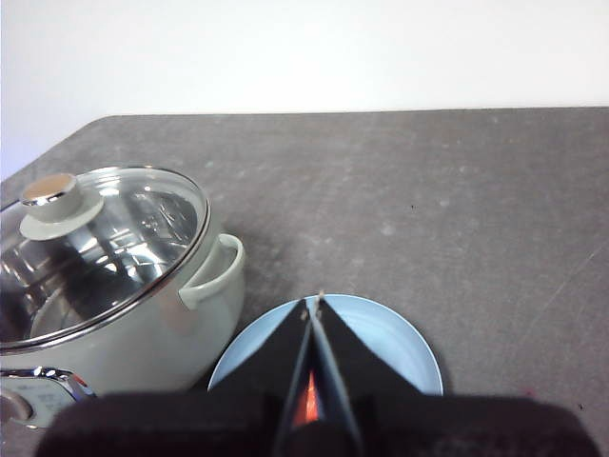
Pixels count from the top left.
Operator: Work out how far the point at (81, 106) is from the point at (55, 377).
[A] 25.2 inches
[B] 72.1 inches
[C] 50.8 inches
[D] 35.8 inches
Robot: D
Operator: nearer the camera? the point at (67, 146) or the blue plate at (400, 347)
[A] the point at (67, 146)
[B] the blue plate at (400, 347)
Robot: B
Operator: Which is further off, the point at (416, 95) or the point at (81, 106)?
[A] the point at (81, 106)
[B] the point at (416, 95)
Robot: A
